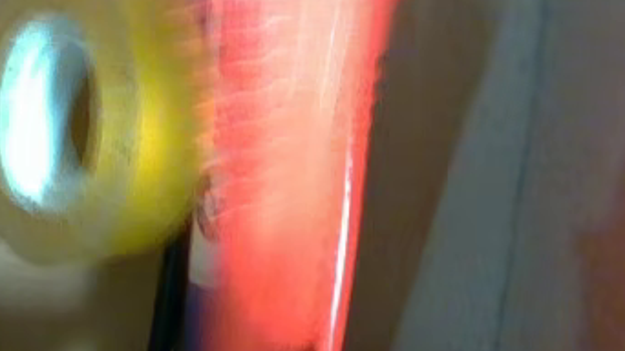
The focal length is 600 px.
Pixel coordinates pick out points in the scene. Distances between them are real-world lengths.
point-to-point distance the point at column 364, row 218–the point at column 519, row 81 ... 0.042 metres.
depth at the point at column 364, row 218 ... 0.133 metres.
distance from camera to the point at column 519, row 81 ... 0.133 metres.
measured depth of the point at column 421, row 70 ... 0.132 metres.
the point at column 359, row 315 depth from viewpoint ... 0.134 metres.
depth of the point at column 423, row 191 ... 0.133 metres.
